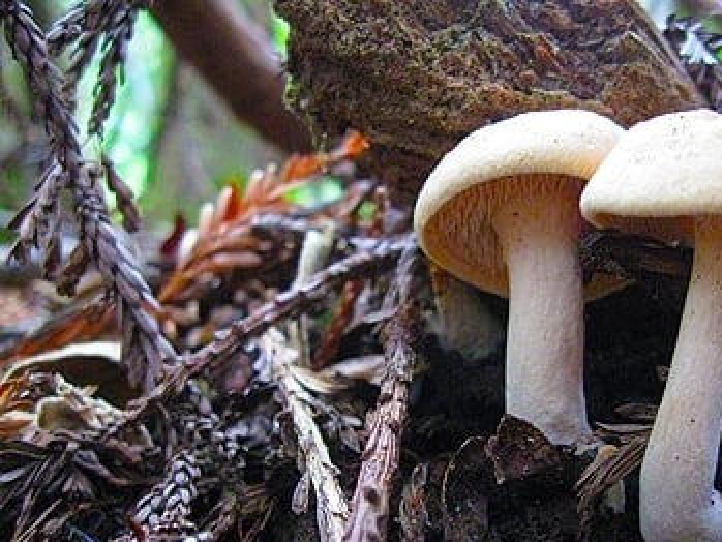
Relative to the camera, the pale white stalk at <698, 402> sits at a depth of 20 centimetres.
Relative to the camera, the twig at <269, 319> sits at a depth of 26 centimetres.
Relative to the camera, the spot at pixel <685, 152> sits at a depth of 19 centimetres.
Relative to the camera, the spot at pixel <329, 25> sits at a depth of 24 centimetres.
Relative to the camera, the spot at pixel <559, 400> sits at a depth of 23 centimetres.
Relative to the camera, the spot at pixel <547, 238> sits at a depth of 23 centimetres.
